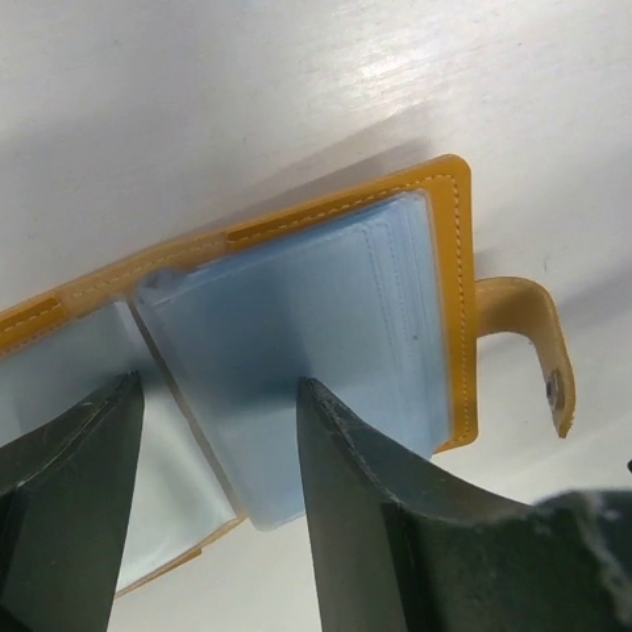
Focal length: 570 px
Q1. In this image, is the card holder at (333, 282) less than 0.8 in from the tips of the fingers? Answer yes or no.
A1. No.

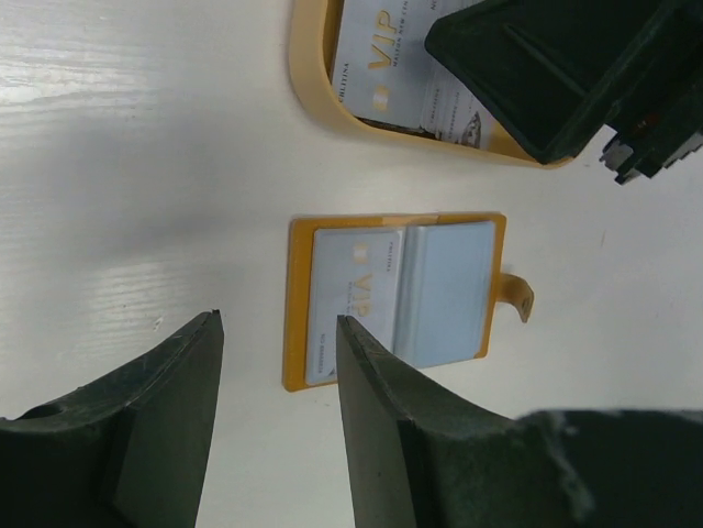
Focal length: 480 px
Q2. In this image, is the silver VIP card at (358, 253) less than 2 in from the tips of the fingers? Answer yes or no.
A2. No.

